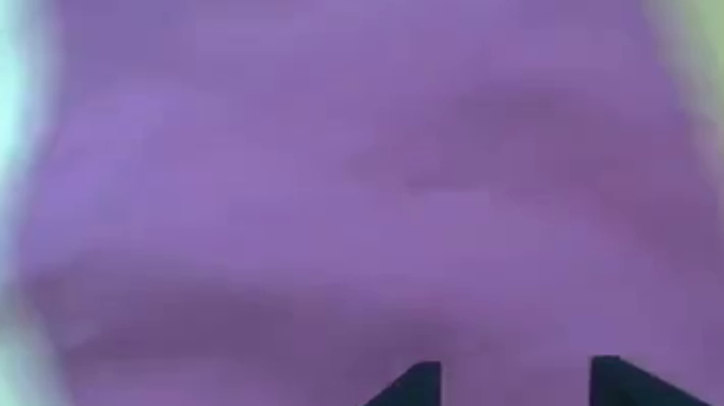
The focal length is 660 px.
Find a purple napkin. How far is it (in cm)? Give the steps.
Location: (378, 170)
Endpoints: (26, 298), (720, 164)
Span in the image = √((720 − 26)² + (298 − 164)²) = 707 px
True span ≈ 24.3 cm
Distance from the camera = focal length × true span ÷ span in the image = 660 × 24.3 ÷ 707 = 22.7 cm
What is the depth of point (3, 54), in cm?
25.5
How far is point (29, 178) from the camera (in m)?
0.235
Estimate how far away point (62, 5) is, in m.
0.264
